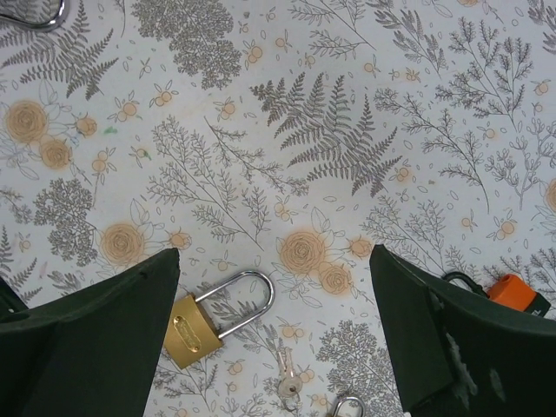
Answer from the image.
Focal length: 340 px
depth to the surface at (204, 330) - 31.1 centimeters
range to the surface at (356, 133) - 32.7 centimeters
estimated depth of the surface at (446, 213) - 33.0 centimeters
